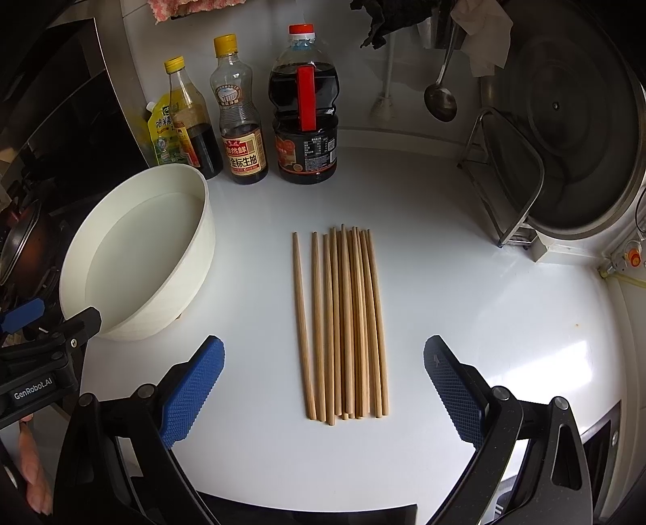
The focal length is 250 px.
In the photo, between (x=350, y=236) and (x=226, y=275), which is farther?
(x=350, y=236)

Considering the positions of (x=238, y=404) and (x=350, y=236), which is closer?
(x=238, y=404)

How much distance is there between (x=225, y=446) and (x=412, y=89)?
600 millimetres

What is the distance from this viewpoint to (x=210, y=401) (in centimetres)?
22.8

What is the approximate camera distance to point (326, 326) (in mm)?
272

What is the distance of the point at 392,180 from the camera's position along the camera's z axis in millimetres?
401

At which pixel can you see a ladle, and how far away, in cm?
[440,97], 29.6 cm

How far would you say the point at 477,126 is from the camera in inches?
13.25

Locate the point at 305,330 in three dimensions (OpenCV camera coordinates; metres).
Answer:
(-0.021, 0.061, 0.271)

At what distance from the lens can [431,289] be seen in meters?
0.298

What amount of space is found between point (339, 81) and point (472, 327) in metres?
0.447

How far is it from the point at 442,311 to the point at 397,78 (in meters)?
0.395

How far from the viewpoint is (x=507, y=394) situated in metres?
0.060

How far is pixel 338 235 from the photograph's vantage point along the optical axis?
336 mm

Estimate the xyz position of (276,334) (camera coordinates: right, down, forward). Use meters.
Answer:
(-0.054, 0.067, 0.270)

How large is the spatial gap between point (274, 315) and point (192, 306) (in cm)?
11.1

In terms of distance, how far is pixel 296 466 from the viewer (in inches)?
7.75

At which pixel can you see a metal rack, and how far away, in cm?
(504, 182), 31.3 cm

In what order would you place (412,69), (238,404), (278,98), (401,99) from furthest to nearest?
(401,99) > (412,69) > (278,98) > (238,404)

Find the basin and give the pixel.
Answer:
(194, 259)
